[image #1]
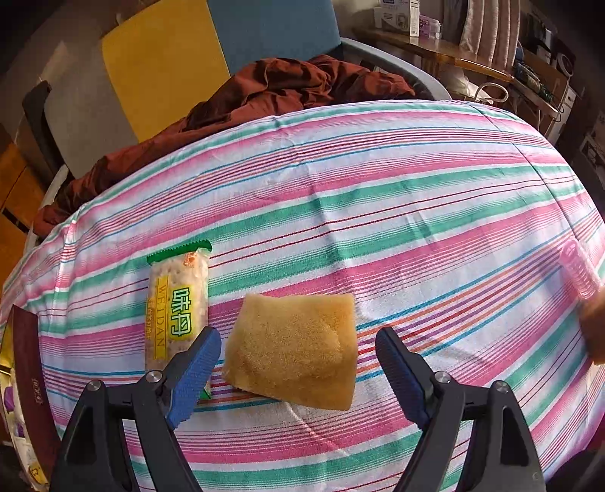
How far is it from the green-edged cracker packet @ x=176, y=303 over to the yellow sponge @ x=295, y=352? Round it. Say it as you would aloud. Nine centimetres
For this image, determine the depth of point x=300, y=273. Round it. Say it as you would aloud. Sixteen centimetres
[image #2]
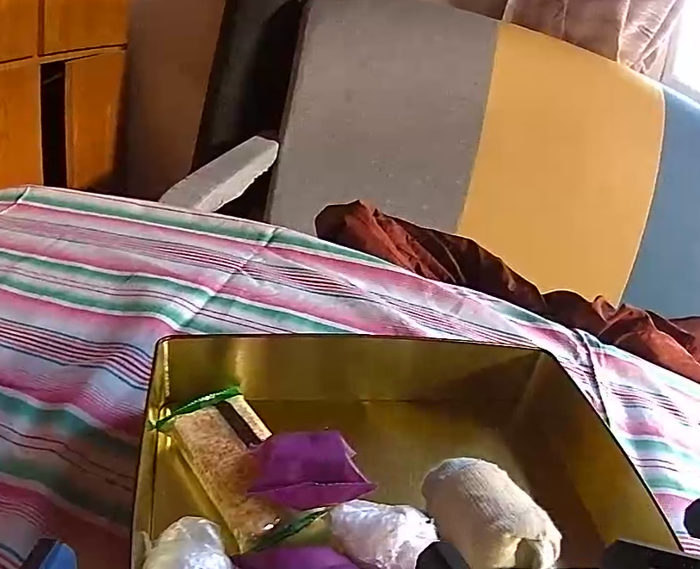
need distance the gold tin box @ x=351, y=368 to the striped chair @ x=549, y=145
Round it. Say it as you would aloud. Eighty-two centimetres
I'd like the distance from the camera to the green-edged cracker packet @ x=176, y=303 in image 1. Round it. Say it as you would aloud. Fourteen centimetres
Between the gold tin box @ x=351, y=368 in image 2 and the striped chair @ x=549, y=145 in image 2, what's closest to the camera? The gold tin box
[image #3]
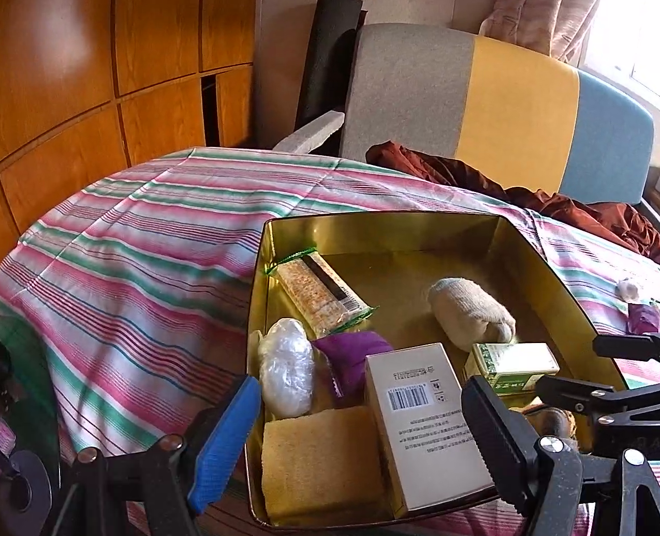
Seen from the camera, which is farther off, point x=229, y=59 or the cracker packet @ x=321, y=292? Point x=229, y=59
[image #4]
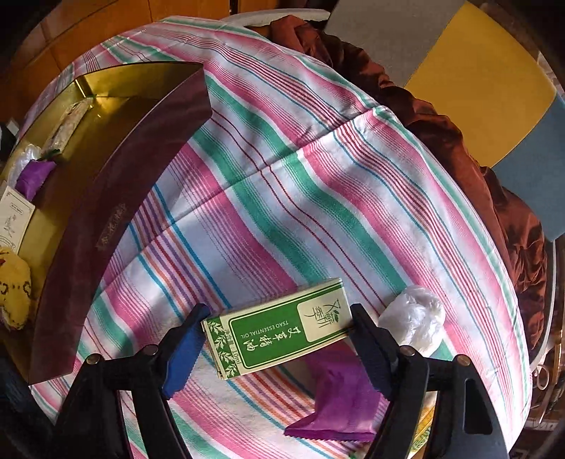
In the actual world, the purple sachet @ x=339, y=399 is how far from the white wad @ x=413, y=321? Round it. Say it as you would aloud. Six centimetres
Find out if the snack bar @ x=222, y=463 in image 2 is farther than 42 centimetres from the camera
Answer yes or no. No
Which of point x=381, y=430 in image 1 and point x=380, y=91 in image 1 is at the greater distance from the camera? Point x=380, y=91 in image 1
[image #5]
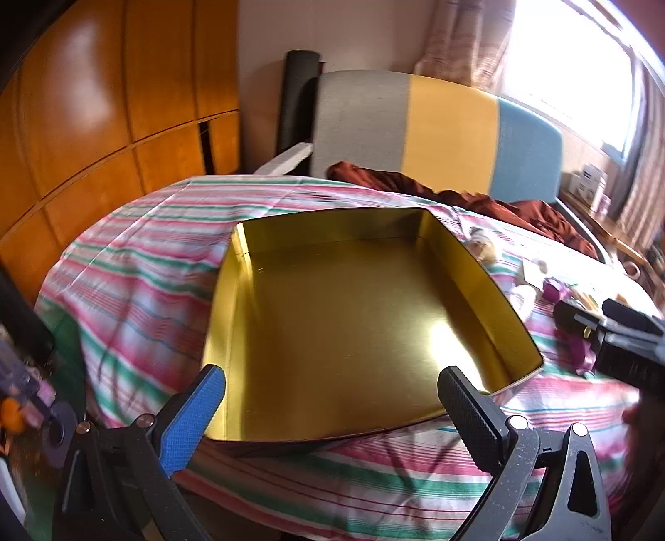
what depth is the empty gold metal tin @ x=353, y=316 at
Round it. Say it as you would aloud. Twenty-seven centimetres
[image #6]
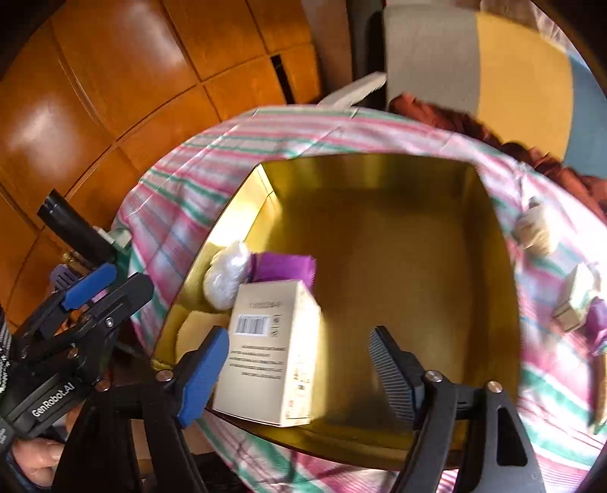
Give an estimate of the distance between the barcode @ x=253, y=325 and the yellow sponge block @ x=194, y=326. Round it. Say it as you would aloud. Seven centimetres
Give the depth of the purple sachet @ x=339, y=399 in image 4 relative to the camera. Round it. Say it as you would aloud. Nine centimetres
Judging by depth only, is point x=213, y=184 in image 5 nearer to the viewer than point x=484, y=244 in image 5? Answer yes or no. No
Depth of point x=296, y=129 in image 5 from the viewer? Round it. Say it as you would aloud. Ninety-seven centimetres
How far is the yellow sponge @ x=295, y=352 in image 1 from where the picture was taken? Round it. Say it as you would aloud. Ten centimetres
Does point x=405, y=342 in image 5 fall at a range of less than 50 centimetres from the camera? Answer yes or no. Yes
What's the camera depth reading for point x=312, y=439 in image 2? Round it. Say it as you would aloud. Twenty-four centimetres
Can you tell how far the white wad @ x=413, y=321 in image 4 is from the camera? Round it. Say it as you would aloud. Ten centimetres
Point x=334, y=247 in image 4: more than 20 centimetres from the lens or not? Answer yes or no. No
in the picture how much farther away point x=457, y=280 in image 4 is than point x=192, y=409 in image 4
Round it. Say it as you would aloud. Five centimetres
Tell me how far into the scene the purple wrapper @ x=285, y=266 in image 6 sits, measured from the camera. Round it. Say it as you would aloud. Twenty-one centimetres
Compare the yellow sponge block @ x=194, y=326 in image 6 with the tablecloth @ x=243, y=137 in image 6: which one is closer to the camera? The yellow sponge block
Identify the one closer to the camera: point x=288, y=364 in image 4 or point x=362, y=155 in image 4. Point x=288, y=364 in image 4
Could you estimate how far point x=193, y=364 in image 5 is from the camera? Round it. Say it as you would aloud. Twenty-two centimetres
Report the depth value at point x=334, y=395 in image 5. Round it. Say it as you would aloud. Twenty-one centimetres
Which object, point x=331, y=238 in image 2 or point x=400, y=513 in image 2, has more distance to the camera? Point x=331, y=238 in image 2
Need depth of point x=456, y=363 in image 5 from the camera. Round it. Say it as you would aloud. Twenty-three centimetres
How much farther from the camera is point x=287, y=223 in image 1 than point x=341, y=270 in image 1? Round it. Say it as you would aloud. Two centimetres
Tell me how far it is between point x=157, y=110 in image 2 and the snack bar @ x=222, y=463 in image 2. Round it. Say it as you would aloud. One hundred twenty-five centimetres
